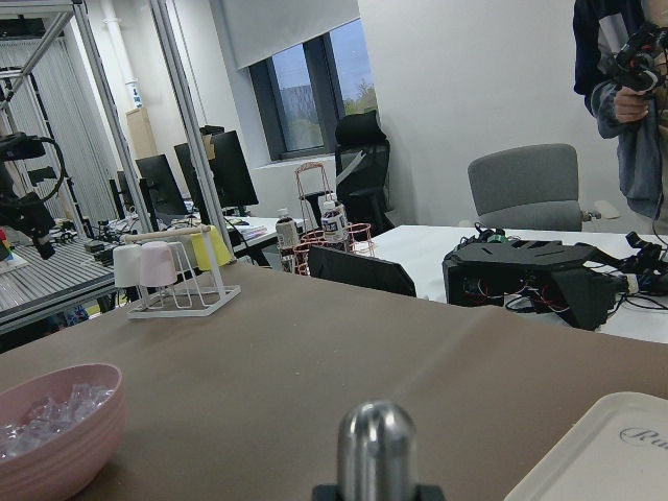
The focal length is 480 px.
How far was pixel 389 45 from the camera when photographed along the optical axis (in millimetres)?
2981

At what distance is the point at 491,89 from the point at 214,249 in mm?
2087

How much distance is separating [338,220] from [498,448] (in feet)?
3.01

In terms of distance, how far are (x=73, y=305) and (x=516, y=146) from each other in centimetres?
223.7

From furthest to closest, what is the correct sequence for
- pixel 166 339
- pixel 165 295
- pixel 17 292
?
pixel 17 292 > pixel 165 295 > pixel 166 339

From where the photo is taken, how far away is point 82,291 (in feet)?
5.41

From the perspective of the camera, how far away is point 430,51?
9.148 feet

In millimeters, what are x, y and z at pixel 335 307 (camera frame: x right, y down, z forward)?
(1, 108, 893)

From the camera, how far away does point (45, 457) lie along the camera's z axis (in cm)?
46.7

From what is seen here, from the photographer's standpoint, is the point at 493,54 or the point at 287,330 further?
the point at 493,54

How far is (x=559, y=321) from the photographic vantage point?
0.87m

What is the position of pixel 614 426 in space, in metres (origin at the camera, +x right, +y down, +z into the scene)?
(0.263, 0.168, 0.454)

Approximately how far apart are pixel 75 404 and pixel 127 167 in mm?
1321

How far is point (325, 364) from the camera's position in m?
0.69

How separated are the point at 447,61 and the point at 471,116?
0.34 metres

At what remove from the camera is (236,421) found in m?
0.60

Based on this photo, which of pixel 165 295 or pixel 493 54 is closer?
pixel 165 295

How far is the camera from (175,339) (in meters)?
0.91

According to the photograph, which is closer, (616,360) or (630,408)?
(630,408)

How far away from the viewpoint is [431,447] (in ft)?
1.59

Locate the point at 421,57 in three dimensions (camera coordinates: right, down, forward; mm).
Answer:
(507, -1128, 2849)

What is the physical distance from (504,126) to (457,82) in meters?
0.37

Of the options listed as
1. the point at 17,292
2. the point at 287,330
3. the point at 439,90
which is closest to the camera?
the point at 287,330
